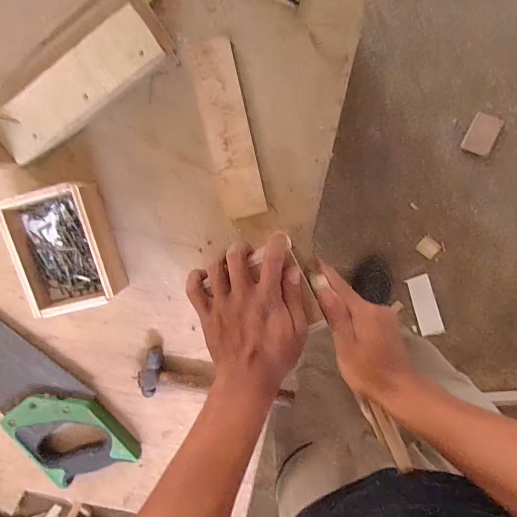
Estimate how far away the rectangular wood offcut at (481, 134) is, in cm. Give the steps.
Edges: (491, 115), (472, 154)
Physical size ≈ 12.6 cm
Apparent size = sqrt((491 - 472)^2 + (154 - 115)^2) = 43 px
Focal length ≈ 380 px
Distance from the camera = focal length * physical size / apparent size = 380 * 12.6 / 43 = 111.3 cm
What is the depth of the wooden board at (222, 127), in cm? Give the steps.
Edges: (206, 39), (246, 217)
Physical size ≈ 19.1 cm
Apparent size = sqrt((246 - 206)^2 + (217 - 39)^2) = 182 px
Distance from the camera = focal length * physical size / apparent size = 380 * 19.1 / 182 = 39.9 cm
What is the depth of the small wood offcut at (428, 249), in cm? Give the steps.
Edges: (419, 240), (437, 255)
Physical size ≈ 7.2 cm
Apparent size = sqrt((437 - 419)^2 + (255 - 240)^2) = 23 px
Distance from the camera = focal length * physical size / apparent size = 380 * 7.2 / 23 = 119.0 cm
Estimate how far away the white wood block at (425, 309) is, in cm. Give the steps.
Edges: (416, 276), (434, 335)
Physical size ≈ 20.0 cm
Apparent size = sqrt((434 - 416)^2 + (335 - 276)^2) = 62 px
Distance from the camera = focal length * physical size / apparent size = 380 * 20.0 / 62 = 122.6 cm
